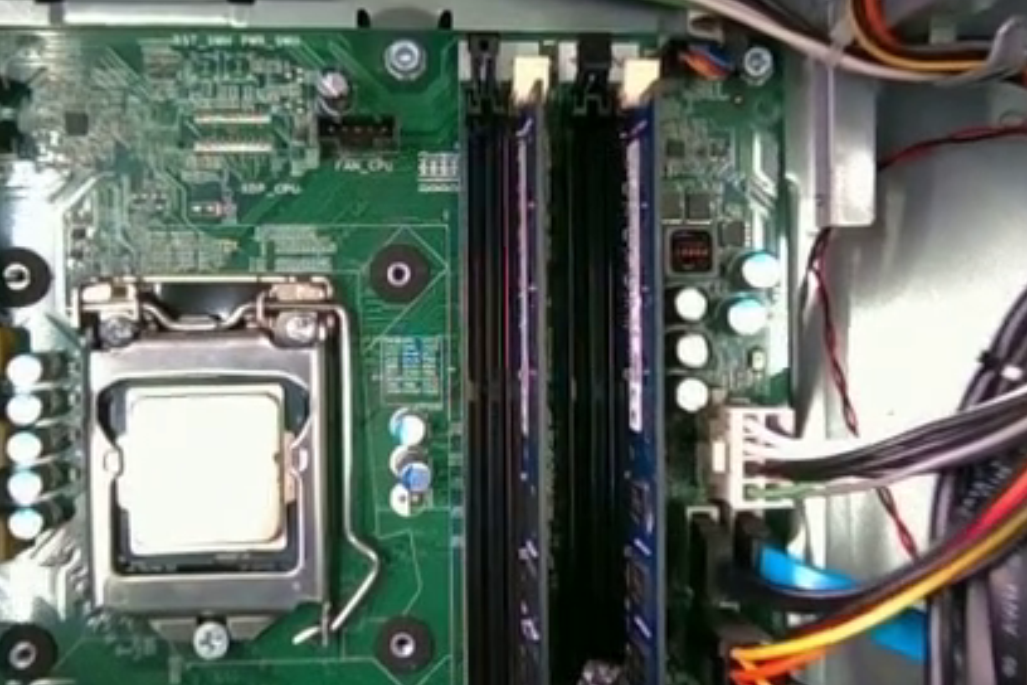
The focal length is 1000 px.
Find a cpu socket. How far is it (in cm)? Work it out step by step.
Position in the image: (215, 389)
Edges: (210, 281), (218, 619)
Size in pixels = √((218 − 210)² + (619 − 281)²) = 338 px
Real size ≈ 6.7 cm
Distance from the camera = focal length × real size ÷ size in pixels = 1000 × 6.7 ÷ 338 = 19.8 cm
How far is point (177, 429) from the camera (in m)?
0.193
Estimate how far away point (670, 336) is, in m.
0.200
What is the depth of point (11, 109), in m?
0.196
